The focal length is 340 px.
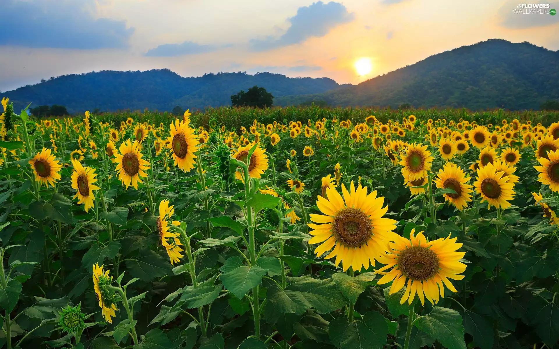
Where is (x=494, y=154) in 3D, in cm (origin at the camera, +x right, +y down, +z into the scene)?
(269, -25, 427)

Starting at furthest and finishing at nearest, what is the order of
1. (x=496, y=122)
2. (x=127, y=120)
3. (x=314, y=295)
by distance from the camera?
(x=496, y=122)
(x=127, y=120)
(x=314, y=295)

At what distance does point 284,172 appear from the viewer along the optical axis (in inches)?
121

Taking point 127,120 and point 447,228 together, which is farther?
point 127,120

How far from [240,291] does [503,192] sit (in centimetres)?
267

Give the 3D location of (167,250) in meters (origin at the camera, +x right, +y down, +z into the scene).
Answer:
(-0.70, 0.48, 2.15)

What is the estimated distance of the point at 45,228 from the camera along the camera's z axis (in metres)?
3.16

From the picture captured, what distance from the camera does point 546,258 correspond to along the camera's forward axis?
2734 millimetres

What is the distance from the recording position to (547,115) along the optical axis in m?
23.5

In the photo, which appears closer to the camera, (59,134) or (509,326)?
(509,326)

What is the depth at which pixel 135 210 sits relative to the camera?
366 cm

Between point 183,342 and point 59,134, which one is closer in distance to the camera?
point 183,342

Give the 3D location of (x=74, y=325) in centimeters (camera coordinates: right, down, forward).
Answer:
(-113, 83, 188)

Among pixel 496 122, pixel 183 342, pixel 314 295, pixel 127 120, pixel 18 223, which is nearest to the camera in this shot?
pixel 314 295

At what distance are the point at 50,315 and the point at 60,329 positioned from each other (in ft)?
0.81

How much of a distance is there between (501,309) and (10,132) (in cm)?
627

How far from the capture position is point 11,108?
3.22 meters

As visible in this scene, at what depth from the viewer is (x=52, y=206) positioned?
2.96m

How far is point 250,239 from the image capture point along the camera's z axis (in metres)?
1.71

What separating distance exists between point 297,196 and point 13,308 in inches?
74.9

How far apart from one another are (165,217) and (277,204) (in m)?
0.97

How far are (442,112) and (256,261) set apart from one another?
27.8 metres

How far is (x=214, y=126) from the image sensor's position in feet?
16.8
